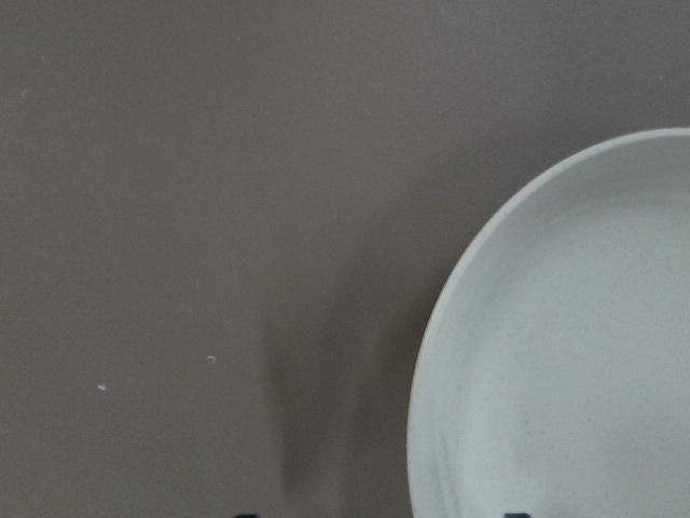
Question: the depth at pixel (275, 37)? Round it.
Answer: 18 centimetres

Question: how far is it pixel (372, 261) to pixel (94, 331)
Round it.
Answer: 10 centimetres

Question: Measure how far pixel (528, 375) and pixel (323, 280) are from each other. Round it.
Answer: 8 centimetres

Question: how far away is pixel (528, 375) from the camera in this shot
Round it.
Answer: 18 centimetres

